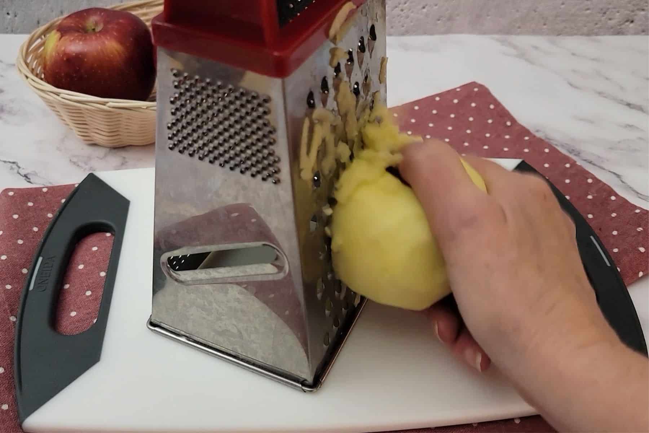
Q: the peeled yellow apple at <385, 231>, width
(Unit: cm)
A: 7.4 cm
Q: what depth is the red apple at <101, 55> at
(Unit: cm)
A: 56.7 cm
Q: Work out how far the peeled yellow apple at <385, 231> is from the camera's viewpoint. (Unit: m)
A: 0.387 m
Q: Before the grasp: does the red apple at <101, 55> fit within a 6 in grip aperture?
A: yes
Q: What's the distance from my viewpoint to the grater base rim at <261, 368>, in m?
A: 0.433 m
